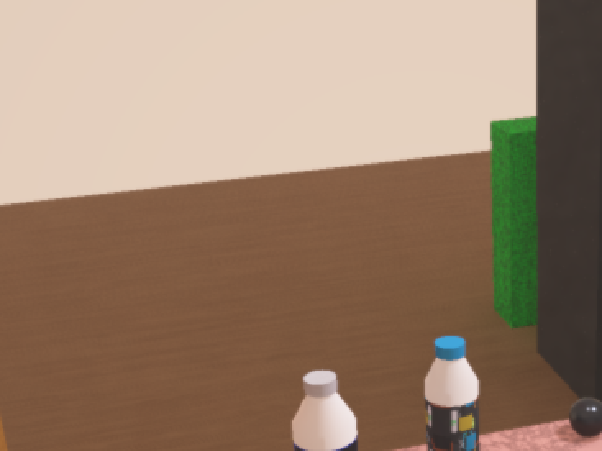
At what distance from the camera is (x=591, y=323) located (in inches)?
113.17

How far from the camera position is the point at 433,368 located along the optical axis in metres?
1.07

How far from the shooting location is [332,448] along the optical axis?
99.3cm

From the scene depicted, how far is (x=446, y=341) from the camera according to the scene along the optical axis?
107.2cm

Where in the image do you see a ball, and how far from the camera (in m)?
(588,417), 1.123 m

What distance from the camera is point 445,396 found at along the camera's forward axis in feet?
3.48
